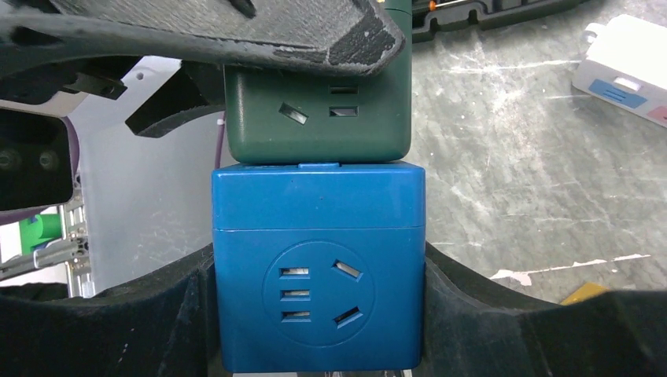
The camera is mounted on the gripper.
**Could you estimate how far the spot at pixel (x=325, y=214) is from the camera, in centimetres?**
9.1 centimetres

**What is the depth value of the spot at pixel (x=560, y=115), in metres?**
0.286 metres

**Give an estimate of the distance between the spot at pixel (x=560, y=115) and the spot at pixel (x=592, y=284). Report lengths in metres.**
0.140 metres

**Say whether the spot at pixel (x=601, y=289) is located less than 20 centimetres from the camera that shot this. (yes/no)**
no

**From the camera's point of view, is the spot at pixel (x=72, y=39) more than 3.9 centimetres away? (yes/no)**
yes

